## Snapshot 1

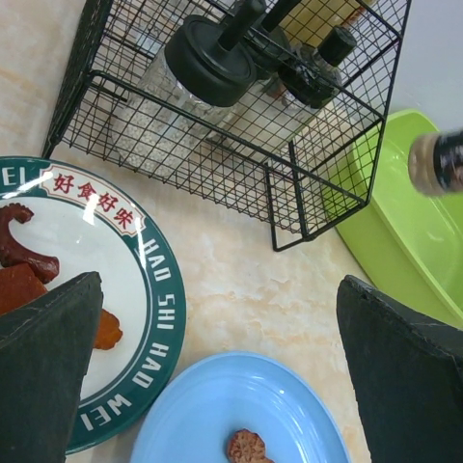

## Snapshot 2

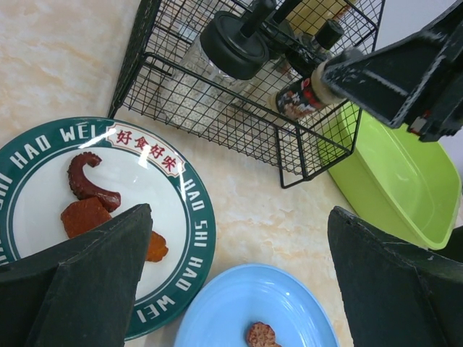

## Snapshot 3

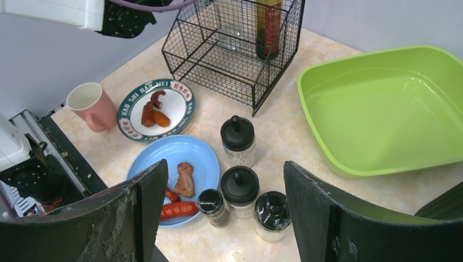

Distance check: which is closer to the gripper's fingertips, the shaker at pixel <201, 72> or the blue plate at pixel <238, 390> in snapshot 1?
The shaker
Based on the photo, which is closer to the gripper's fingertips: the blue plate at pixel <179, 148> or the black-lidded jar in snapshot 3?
The black-lidded jar
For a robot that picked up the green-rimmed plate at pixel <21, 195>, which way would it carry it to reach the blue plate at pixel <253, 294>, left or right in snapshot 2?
Right
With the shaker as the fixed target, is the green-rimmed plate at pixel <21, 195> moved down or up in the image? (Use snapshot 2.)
Up
